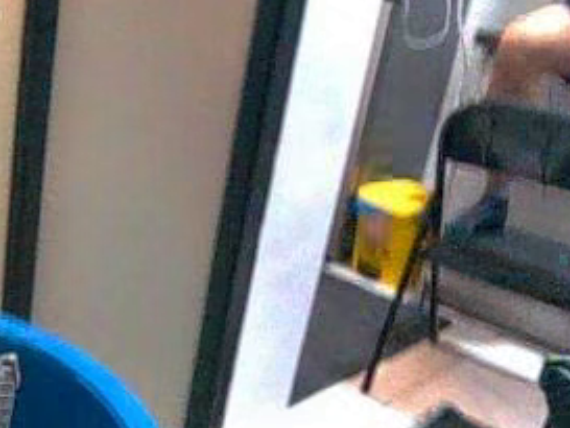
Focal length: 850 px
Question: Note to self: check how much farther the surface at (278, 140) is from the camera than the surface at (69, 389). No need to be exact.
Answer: 76 cm

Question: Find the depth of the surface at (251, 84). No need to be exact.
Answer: 108 cm

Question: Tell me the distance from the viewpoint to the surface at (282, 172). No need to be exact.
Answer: 116 cm

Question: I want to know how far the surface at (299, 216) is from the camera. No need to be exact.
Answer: 123 cm

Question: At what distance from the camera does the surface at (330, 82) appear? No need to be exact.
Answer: 118 cm

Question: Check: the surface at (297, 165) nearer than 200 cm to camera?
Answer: yep

